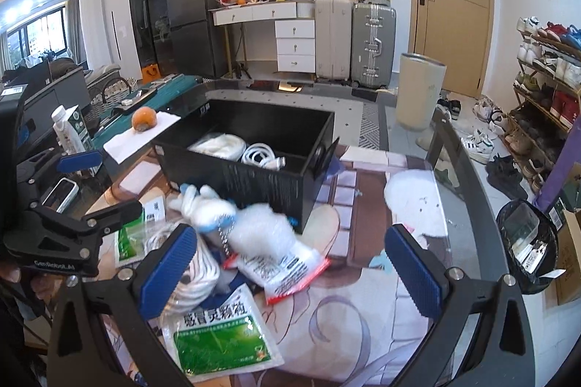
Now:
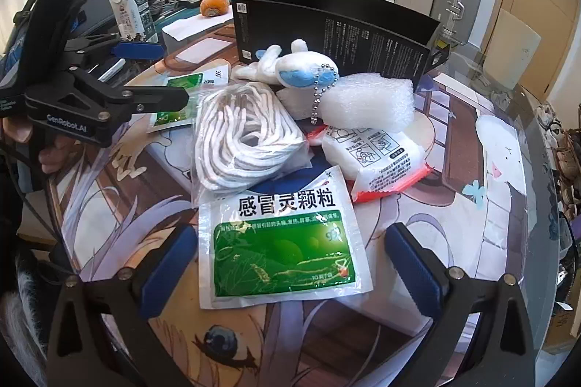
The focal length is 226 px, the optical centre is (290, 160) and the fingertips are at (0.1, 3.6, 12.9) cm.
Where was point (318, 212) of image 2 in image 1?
[235, 319]
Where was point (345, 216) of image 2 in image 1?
[255, 318]
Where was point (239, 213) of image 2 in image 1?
[185, 324]
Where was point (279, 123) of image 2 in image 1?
[202, 263]
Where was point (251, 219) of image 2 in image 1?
[194, 328]
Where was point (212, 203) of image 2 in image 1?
[168, 322]
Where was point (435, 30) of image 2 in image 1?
[323, 129]
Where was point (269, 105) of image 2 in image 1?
[195, 245]
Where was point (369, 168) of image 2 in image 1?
[271, 282]
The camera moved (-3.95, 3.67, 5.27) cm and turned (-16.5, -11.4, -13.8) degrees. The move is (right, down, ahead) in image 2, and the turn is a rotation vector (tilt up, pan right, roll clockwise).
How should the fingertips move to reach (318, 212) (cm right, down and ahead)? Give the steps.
Match in image 1: (235, 319)
Lens distortion: too large to triangulate
Depth by eye ~ 11.2 cm
Right of the camera = (x - centre x) * depth / focal length = (318 - 290) * 11.2 / 226 = 1.4 cm
Down from the camera = (y - centre y) * depth / focal length = (212 - 160) * 11.2 / 226 = 2.6 cm
Offset = (right, down, depth) - fingertips = (1.4, 2.6, 11.2) - (0.1, 3.6, 12.9) = (1.3, -1.0, -1.7) cm
Between the fingers? maybe
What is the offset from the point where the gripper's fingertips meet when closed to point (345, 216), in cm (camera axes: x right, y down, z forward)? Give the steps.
Match in image 1: (255, 318)
Lens distortion: too large to triangulate
Depth by eye ~ 11.3 cm
Right of the camera ~ 2.9 cm
Down from the camera ~ 3.0 cm
Offset = (right, down, depth) - fingertips = (2.9, 3.0, 11.3) - (0.1, 3.6, 12.9) = (2.8, -0.6, -1.6) cm
Between the fingers? maybe
